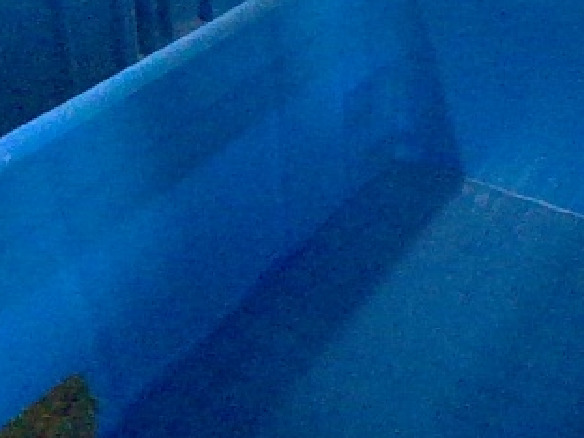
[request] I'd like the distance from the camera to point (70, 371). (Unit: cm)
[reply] It's about 31.8cm away.
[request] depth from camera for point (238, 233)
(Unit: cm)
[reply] Close to 39.9cm.
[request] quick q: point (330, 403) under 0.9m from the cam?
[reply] Yes
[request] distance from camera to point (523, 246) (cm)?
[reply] That's 45.6cm.
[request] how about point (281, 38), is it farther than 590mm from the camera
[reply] No
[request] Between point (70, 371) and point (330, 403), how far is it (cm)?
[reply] Just about 12.9cm.
